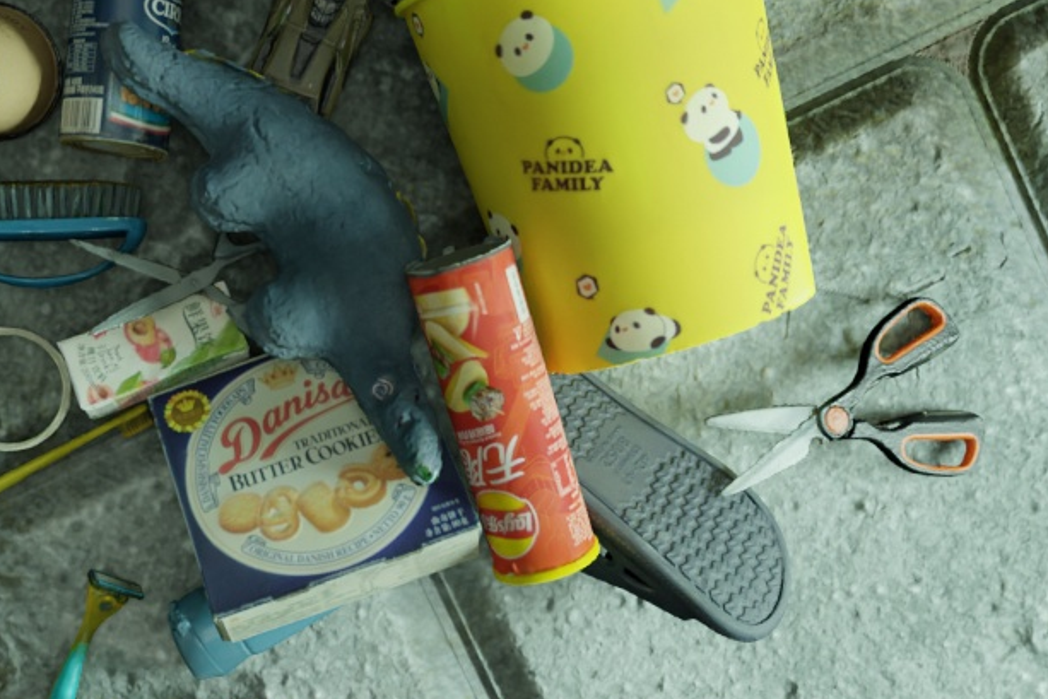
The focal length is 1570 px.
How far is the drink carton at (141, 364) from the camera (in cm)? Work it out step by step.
Edge pixels: (71, 384), (239, 328)
Real size across the line of sight ≈ 12.2 cm
Size in the image = √((239 - 71)² + (384 - 328)²) = 177 px
Depth = focal length × real size / size in the image = 1570 × 12.2 / 177 = 108.2 cm
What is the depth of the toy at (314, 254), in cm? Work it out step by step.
Edge pixels: (214, 58), (426, 484)
Real size across the line of sight ≈ 31.1 cm
Size in the image = √((426 - 214)² + (484 - 58)²) = 476 px
Depth = focal length × real size / size in the image = 1570 × 31.1 / 476 = 102.6 cm
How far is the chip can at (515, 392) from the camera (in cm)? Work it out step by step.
Edge pixels: (456, 253), (553, 581)
Real size across the line of sight ≈ 21.7 cm
Size in the image = √((553 - 456)² + (581 - 253)²) = 342 px
Depth = focal length × real size / size in the image = 1570 × 21.7 / 342 = 99.6 cm
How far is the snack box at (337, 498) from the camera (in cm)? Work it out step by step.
Edge pixels: (198, 565), (461, 471)
Real size across the line of sight ≈ 18.6 cm
Size in the image = √((461 - 198)² + (565 - 471)²) = 279 px
Depth = focal length × real size / size in the image = 1570 × 18.6 / 279 = 104.7 cm
